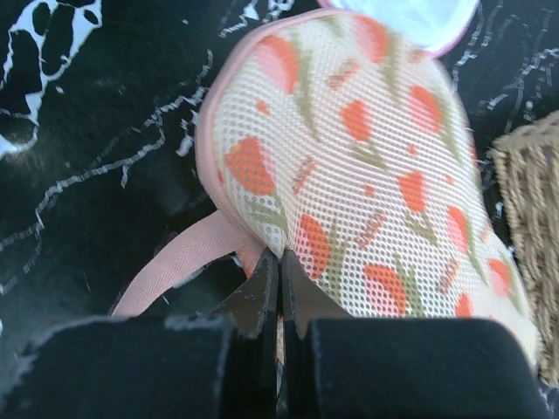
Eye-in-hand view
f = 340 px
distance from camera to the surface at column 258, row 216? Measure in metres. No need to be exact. Around 0.13 m.
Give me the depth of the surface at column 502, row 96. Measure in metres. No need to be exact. Approximately 0.30 m.
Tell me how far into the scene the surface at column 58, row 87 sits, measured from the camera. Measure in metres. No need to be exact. Roughly 0.15 m.
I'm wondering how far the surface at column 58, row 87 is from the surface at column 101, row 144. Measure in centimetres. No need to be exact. That's roughly 3 cm.
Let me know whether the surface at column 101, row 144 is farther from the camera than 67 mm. Yep
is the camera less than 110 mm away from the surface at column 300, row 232 Nope
